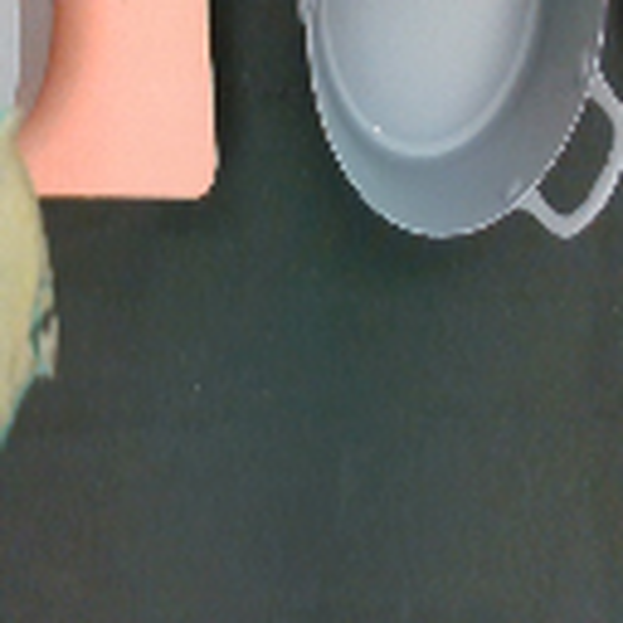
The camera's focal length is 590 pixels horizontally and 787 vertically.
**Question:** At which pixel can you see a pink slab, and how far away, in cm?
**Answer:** (124, 99), 26.1 cm

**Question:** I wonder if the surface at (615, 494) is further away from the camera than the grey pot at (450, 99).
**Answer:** Yes

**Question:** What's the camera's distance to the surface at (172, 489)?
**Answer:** 36.5 cm.

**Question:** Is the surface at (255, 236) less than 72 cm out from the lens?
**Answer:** Yes

